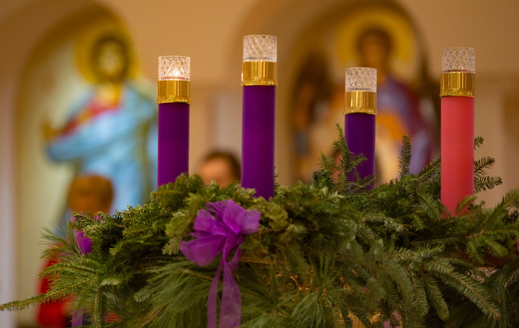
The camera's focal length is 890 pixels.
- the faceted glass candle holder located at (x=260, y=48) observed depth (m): 1.4
